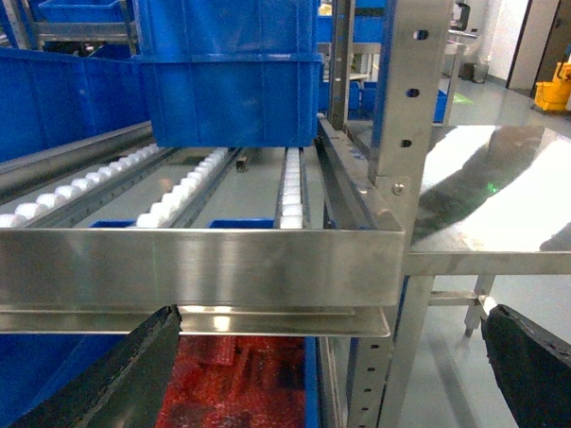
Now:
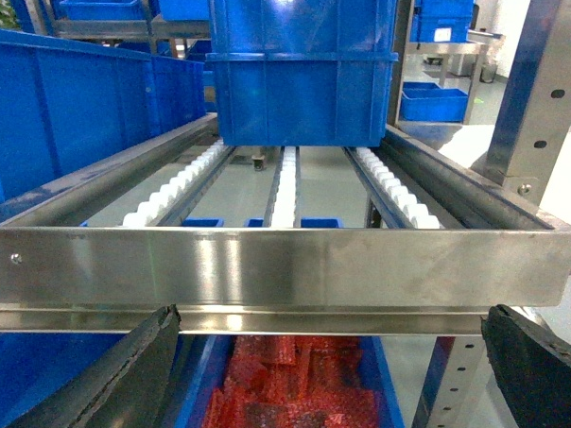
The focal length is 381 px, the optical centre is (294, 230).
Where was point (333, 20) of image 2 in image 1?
[255, 21]
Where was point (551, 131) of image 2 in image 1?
[413, 130]
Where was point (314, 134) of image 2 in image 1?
[244, 135]
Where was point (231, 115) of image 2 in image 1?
[161, 117]
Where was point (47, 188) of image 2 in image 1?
out of view
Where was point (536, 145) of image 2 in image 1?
[402, 144]
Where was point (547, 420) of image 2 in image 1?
on the gripper
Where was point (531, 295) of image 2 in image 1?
[363, 294]
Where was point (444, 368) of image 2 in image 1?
[355, 369]
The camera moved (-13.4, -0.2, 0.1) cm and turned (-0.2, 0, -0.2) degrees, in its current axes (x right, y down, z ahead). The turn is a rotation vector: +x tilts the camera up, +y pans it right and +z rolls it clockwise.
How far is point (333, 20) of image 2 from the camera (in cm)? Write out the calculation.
Same point in image 1: (255, 21)
Lens distortion: small
With the camera's turn undone = (255, 21) rotated by (0.2, 0, 0.2) degrees = (256, 19)
Shift in x = 256 − 333 = -77 px
Pixels from centre = 256 − 294 = -38 px
Depth = (focal length × move right − pixels from centre × move ahead) ÷ shift = (381 × (-13.4) − (-38) × 0.1) ÷ (-77) = (-5105.4 − (-3.8)) ÷ (-77) = -5101.6 ÷ (-77) = 66.3 cm
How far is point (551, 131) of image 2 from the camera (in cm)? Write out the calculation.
Same point in image 1: (413, 130)
Lens distortion: small
With the camera's turn undone = (413, 130) rotated by (0.2, 0, 0.2) degrees = (413, 129)
Shift in x = 413 − 551 = -138 px
Pixels from centre = 413 − 294 = 119 px
Depth = (focal length × move right − pixels from centre × move ahead) ÷ shift = (381 × (-13.4) − 119 × 0.1) ÷ (-138) = (-5105.4 − 11.9) ÷ (-138) = -5117.3 ÷ (-138) = 37.1 cm
